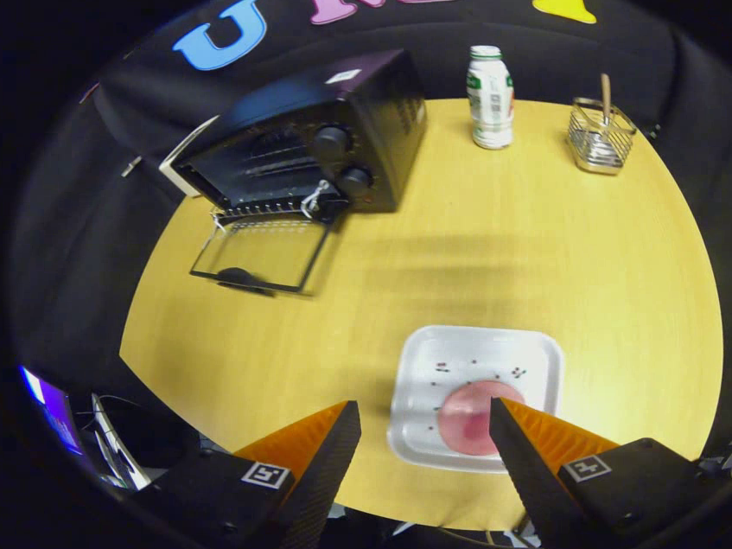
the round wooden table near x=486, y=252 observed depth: 29.6cm.
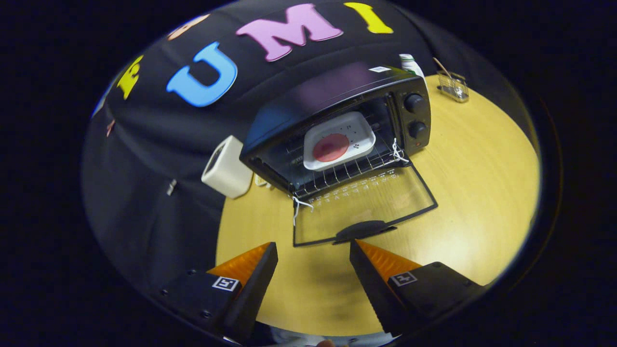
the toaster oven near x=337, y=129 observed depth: 33.3cm.
